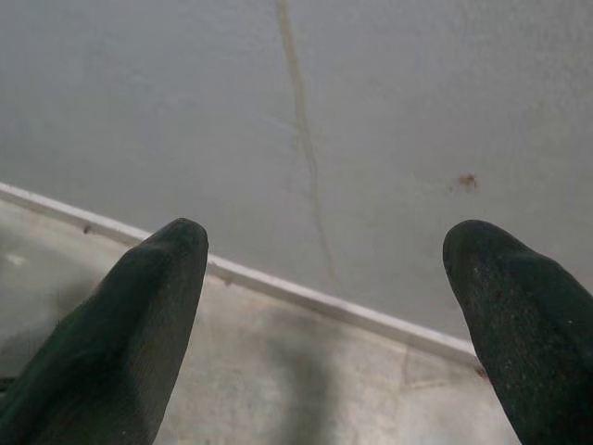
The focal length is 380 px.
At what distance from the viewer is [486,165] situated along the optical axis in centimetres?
24.8

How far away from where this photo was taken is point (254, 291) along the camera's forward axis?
73.2 centimetres

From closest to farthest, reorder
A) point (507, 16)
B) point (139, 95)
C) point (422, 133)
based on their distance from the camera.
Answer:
point (507, 16) < point (422, 133) < point (139, 95)

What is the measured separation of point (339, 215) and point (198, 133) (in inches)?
6.04

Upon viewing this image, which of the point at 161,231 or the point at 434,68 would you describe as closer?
the point at 161,231

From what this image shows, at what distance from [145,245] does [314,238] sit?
0.363m

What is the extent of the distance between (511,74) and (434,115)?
4.7 centimetres

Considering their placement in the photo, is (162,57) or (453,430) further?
(453,430)

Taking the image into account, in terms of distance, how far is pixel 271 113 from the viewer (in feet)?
0.925

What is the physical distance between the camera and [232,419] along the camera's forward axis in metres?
0.656

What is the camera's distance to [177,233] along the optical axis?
8.7 centimetres

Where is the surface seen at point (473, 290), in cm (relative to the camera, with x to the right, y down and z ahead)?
(4.1, 1.6, 8.7)

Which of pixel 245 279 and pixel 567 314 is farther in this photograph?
pixel 245 279

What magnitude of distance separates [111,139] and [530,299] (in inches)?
17.16

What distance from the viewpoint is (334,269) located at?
0.494m

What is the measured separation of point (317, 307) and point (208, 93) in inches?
19.01

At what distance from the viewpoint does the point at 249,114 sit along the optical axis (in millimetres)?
292

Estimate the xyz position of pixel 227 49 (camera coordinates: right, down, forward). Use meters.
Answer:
(-0.046, -0.112, 0.245)

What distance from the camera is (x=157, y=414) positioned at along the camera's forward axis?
71mm

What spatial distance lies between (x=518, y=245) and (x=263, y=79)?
0.705 ft

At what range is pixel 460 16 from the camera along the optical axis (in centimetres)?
17.6

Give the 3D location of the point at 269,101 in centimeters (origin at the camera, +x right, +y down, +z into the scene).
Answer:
(-2.0, -8.6, 27.3)

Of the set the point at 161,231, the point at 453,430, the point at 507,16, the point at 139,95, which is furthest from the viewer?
the point at 453,430
